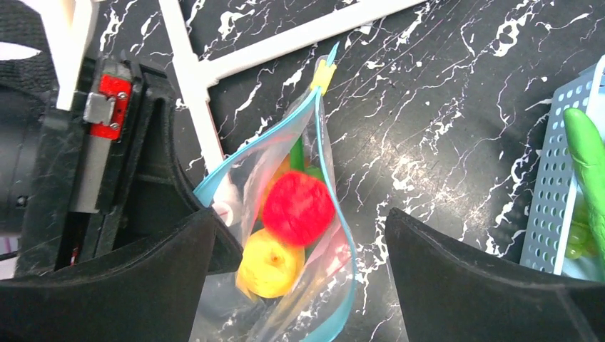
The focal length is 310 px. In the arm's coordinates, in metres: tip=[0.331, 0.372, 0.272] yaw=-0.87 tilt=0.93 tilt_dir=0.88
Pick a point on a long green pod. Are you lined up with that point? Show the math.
Long green pod: pixel (586, 147)
Going straight down, the gripper lands at: (331, 200)
Gap right in the image ≈ 0.199 m
Gap up in the image ≈ 0.041 m
Image right, in the arm's axes = (cos(yaw), sin(yaw)) = (cos(-0.87), sin(-0.87)) = (0.645, -0.764)
Image up, in the arm's axes = (-sin(yaw), cos(yaw)) = (0.764, 0.645)
Move = gap right · image right + gap up · image up = 0.199 · (0.645, -0.764) + 0.041 · (0.764, 0.645) = (0.160, -0.126) m
New position = tip + move = (0.331, 0.372) + (0.160, -0.126) = (0.491, 0.246) m
Length of the move = √(0.160² + (-0.126)²) = 0.204 m
Lined up (within 0.02 m)? 0.204 ≥ 0.02, so no
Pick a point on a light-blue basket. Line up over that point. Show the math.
Light-blue basket: pixel (557, 192)
Going straight down, the gripper lands at: (331, 200)
Gap right in the image ≈ 0.205 m
Gap up in the image ≈ 0.005 m
Image right, in the arm's axes = (cos(yaw), sin(yaw)) = (cos(-0.87), sin(-0.87)) = (0.645, -0.764)
Image up, in the arm's axes = (-sin(yaw), cos(yaw)) = (0.764, 0.645)
Move = gap right · image right + gap up · image up = 0.205 · (0.645, -0.764) + 0.005 · (0.764, 0.645) = (0.136, -0.153) m
New position = tip + move = (0.331, 0.372) + (0.136, -0.153) = (0.467, 0.219) m
Length of the move = √(0.136² + (-0.153)²) = 0.205 m
Lined up before the move (within 0.02 m)? 0.205 ≥ 0.02, so no
